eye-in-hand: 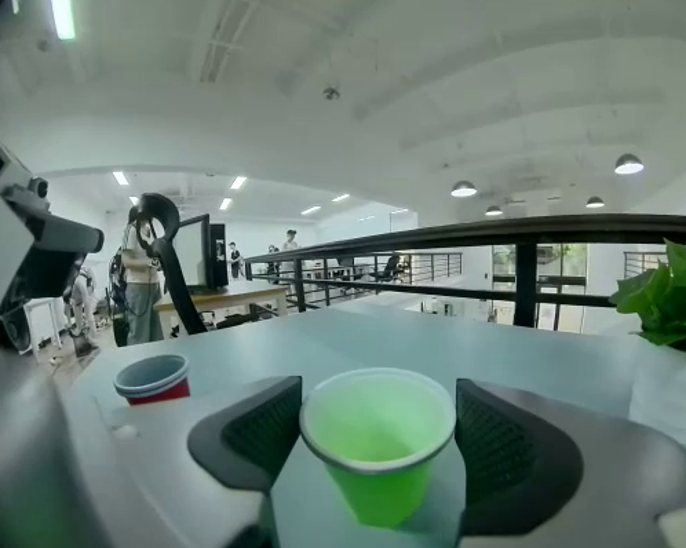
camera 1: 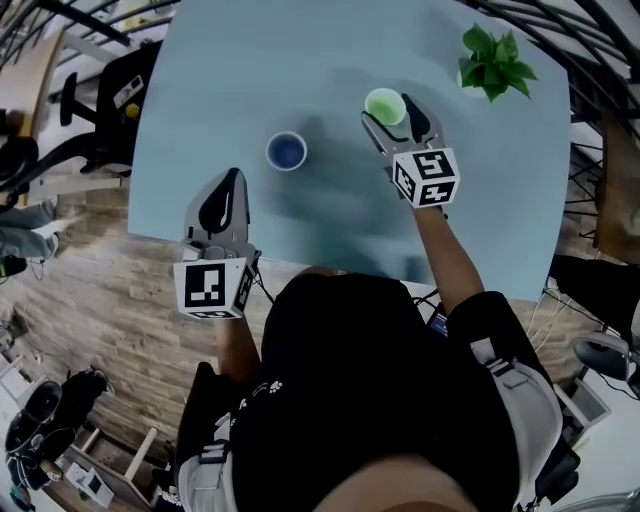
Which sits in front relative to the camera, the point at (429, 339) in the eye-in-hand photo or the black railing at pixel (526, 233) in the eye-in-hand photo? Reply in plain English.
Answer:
That's the point at (429, 339) in the eye-in-hand photo.
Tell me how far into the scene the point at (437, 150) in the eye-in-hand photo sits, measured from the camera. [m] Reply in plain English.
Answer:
Around 4.17 metres.
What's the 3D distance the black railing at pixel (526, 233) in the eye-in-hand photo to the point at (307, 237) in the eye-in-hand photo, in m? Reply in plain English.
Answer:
It's about 5.69 metres.
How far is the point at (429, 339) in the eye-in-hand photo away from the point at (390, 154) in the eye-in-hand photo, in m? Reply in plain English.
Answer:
The distance is about 4.79 metres.
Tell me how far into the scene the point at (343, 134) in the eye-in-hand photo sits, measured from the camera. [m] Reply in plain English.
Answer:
Somewhere near 3.44 metres.
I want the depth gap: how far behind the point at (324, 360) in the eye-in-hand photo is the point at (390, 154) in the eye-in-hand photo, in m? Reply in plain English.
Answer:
It's 3.85 metres deeper.
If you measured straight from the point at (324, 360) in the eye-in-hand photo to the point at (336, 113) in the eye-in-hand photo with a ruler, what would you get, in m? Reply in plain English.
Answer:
Best guess: 4.17 metres.
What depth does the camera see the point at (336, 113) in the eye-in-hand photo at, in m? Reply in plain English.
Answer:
Maybe 3.25 metres.
